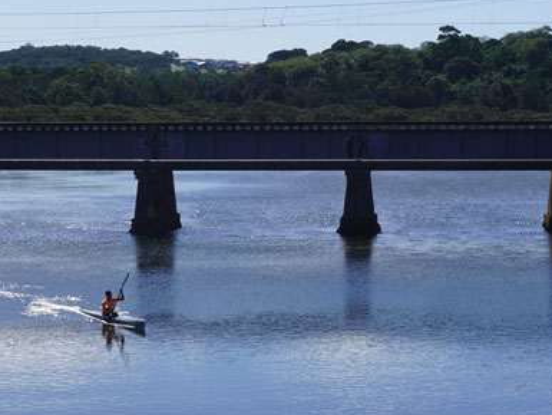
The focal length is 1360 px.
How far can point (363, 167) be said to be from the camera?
79.4 m

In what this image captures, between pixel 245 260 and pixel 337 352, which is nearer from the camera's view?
pixel 337 352

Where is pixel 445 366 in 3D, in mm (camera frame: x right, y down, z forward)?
(5336, 5051, 43591)

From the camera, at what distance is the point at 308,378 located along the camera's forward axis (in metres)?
41.5

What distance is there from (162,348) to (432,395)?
10.8m

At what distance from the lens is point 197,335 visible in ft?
160

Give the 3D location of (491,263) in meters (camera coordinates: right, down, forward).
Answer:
(10.72, 2.83, 69.36)

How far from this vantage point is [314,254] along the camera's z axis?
72.6 m

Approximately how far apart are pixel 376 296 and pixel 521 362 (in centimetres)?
1411

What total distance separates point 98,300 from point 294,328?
1000 cm

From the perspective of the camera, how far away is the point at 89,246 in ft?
249

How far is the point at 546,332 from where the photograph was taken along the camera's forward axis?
163 feet

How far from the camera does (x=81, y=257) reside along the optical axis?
231ft

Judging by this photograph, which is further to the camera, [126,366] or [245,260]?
[245,260]

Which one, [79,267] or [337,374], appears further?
[79,267]

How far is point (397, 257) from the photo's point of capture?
71388 millimetres

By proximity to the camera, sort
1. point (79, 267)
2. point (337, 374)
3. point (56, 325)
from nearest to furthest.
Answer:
1. point (337, 374)
2. point (56, 325)
3. point (79, 267)

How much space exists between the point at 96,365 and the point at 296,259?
2849 centimetres

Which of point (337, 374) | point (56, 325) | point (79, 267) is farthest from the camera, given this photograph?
point (79, 267)

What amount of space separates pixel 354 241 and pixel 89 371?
38245 millimetres

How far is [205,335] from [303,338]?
350cm

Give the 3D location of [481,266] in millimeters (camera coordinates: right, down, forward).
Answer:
(10059, 2922, 68223)

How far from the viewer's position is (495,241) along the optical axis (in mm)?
79555
